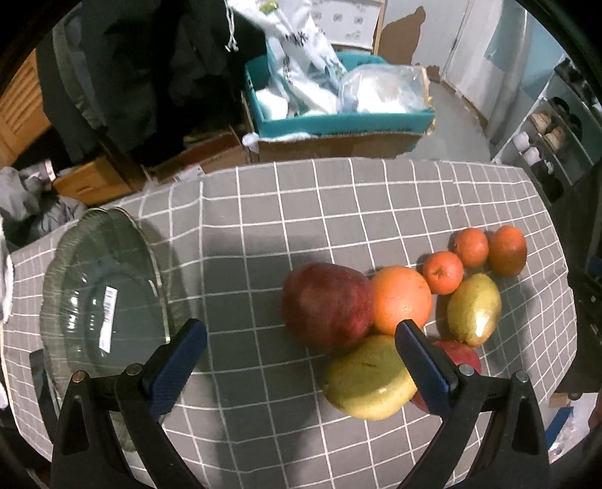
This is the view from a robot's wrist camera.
**Quick one: depth of pixel (266,77)? Tell me briefly.**
In camera coordinates, pixel (266,77) has a depth of 40.2 cm.

**dist pixel (266,77) to pixel (314,265)? Tell me briefly.**
Straight-line distance, pixel (266,77) to pixel (314,265): 48.1 cm.

**Estimate the real-world distance between pixel (213,307) and pixel (235,200). Tell me briefly.**
Measured point to point, pixel (213,307) and pixel (235,200) are 10.6 cm apart.

**What is the direct line distance between pixel (266,309) and pixel (365,298)? Tell me briefly.**
Pixel (266,309) and pixel (365,298) sit about 8.7 cm from each other.

**Which is nearest the camera out of pixel (365,298) and pixel (266,309)? Tell me briefly.**
Comparing pixel (365,298) with pixel (266,309), the nearer to the camera is pixel (365,298).

**what depth is pixel (301,293) at
Tell me briefly.**
Seen from the camera, pixel (301,293) lies at a depth of 14.1 cm.

**how far past pixel (213,307) is pixel (235,200), depth-wise
Tell me briefly.**
With pixel (213,307) set to zero depth, pixel (235,200) sits at 4.0 cm.

